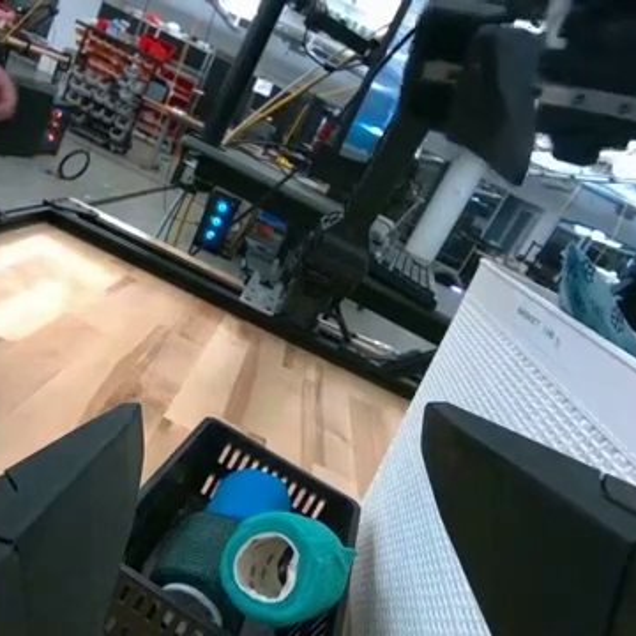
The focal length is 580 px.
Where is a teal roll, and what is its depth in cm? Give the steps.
Location: (288, 562)
Edges: (225, 551), (343, 590)
Apparent span = sqrt((343 - 225)**2 + (590 - 551)**2) = 124 px
Actual span ~ 5.5 cm
Distance from the camera = focal length * actual span / apparent span = 580 * 5.5 / 124 = 25.7 cm
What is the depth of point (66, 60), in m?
4.949
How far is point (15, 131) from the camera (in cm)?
454.5
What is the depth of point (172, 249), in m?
0.853
